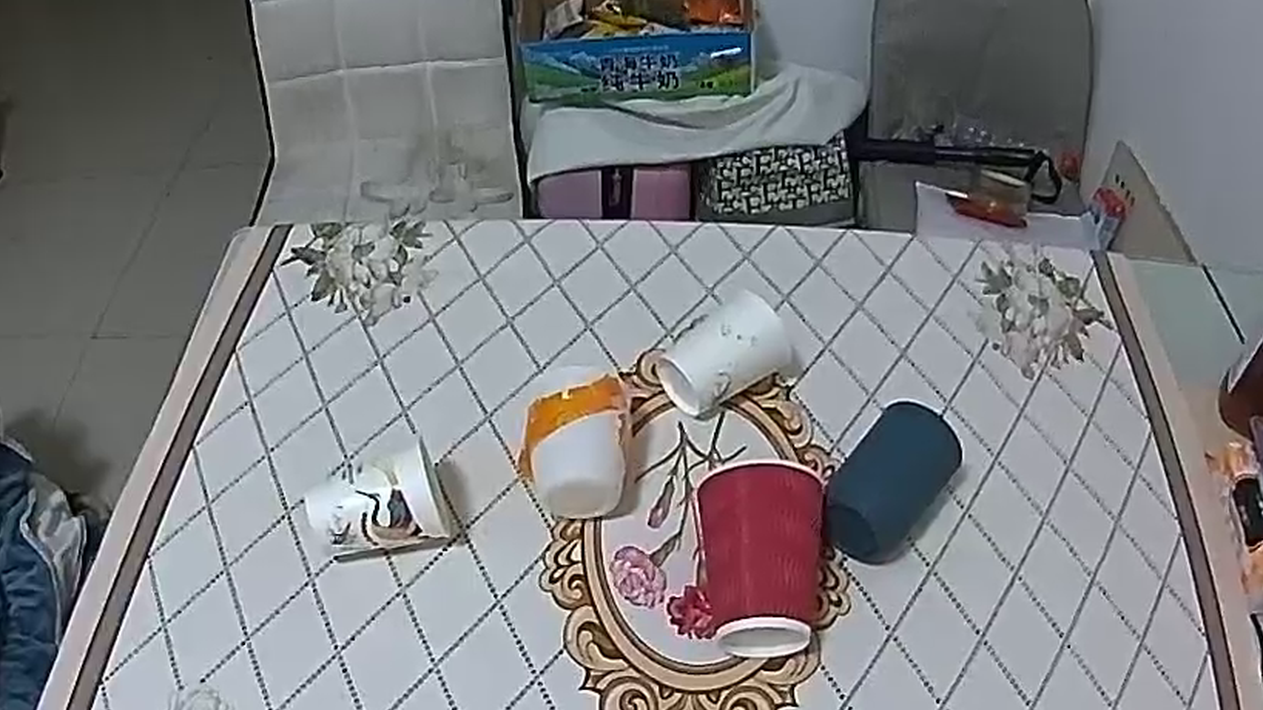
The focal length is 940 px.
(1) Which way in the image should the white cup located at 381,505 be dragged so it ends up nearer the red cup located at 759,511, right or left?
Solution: Right.
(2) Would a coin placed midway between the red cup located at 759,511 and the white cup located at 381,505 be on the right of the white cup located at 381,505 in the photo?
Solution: Yes.
